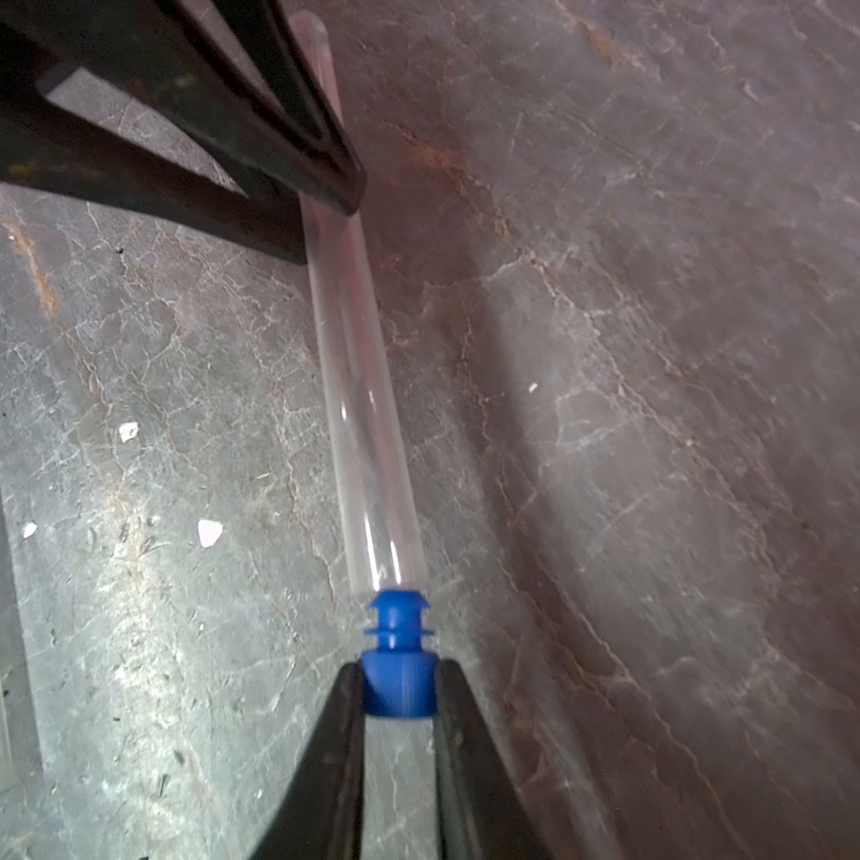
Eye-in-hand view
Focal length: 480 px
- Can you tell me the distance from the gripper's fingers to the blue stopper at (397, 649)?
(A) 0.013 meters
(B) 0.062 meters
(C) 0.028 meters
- A
